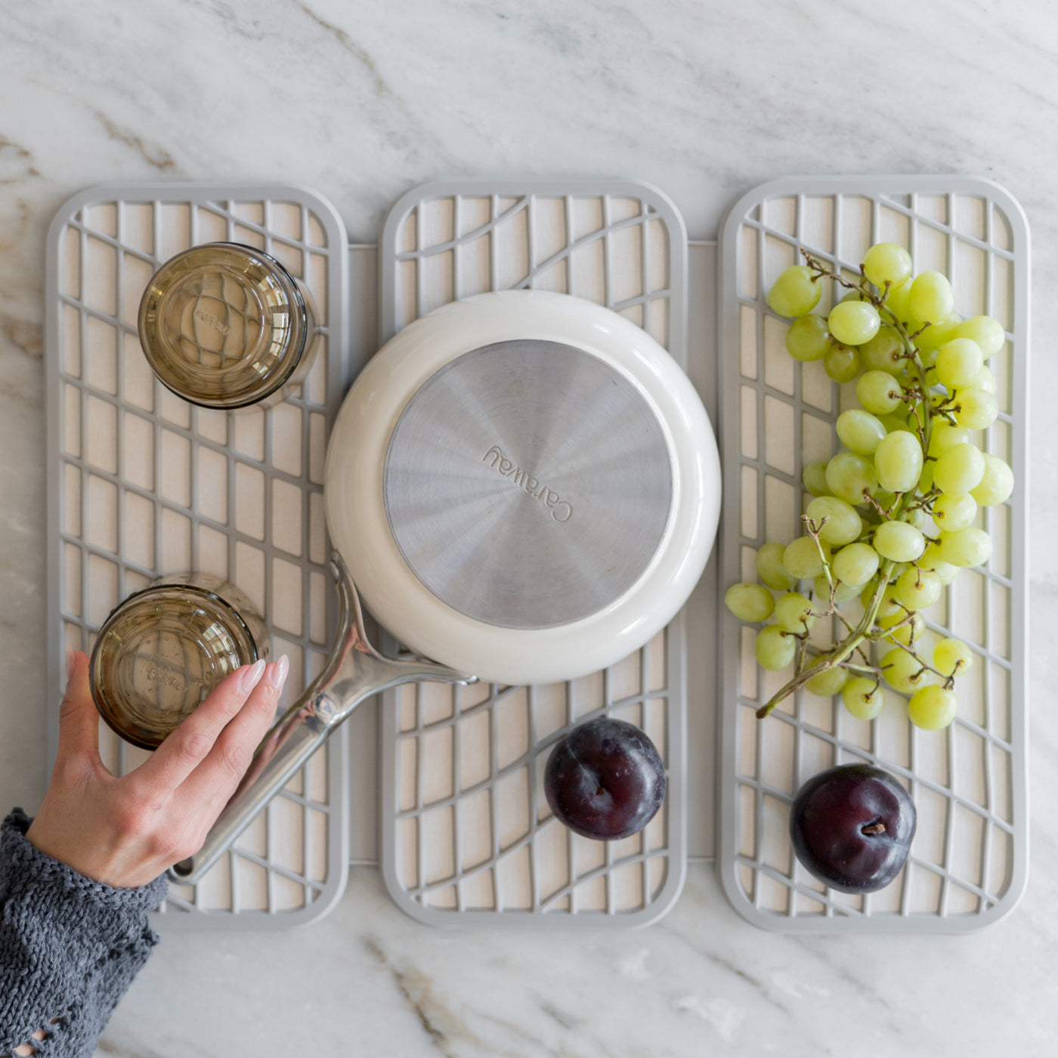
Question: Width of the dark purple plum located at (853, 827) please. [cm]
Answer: 6.3 cm.

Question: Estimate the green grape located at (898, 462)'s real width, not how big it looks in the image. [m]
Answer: 0.023 m.

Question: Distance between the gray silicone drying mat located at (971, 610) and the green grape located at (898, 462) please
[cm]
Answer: 11.6 cm.

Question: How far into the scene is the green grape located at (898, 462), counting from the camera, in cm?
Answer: 60.3 cm.

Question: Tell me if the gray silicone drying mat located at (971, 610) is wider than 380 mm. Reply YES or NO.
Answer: NO.

